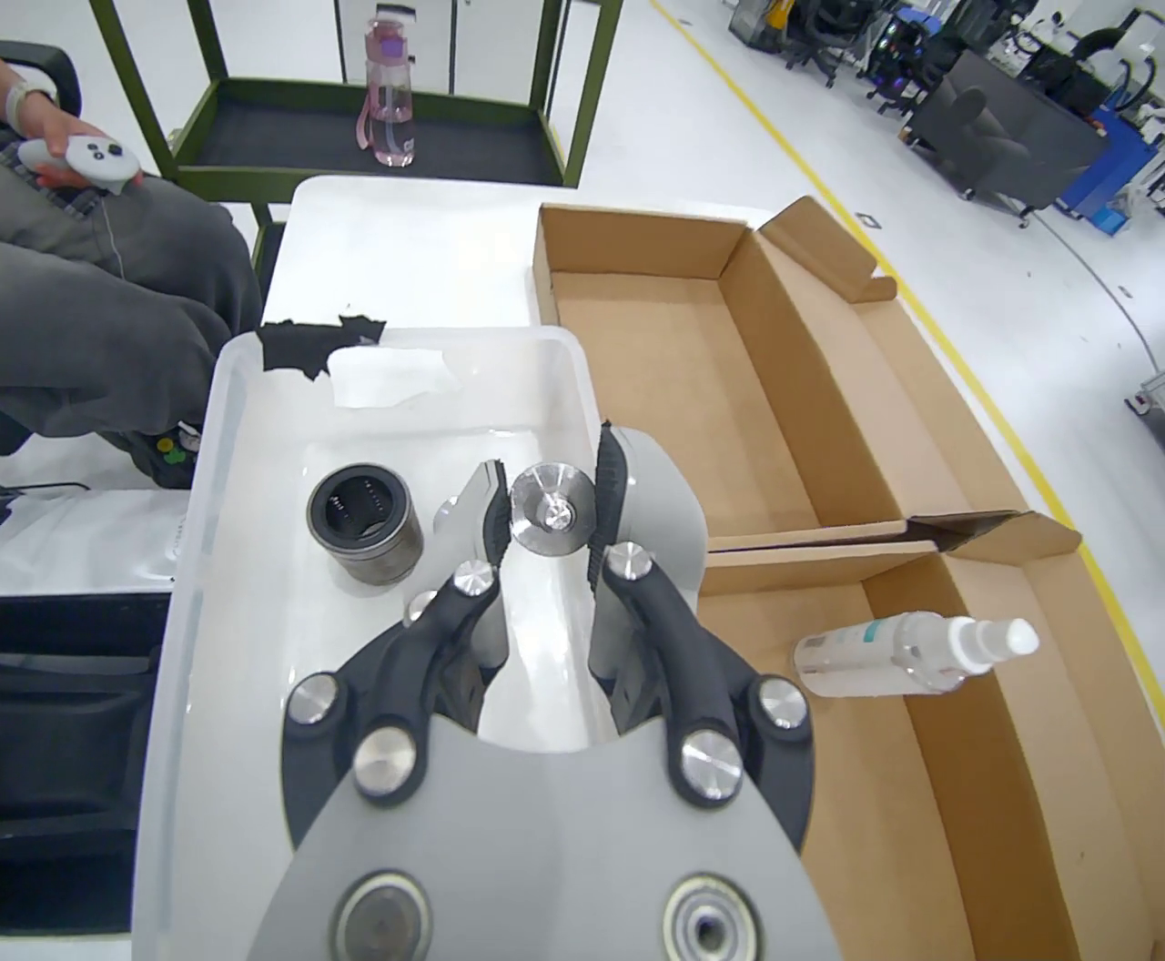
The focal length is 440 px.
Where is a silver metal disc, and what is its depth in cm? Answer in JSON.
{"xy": [545, 519], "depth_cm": 12.2}
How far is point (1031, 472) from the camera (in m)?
1.33
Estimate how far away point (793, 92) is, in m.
2.77
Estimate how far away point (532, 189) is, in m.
0.51
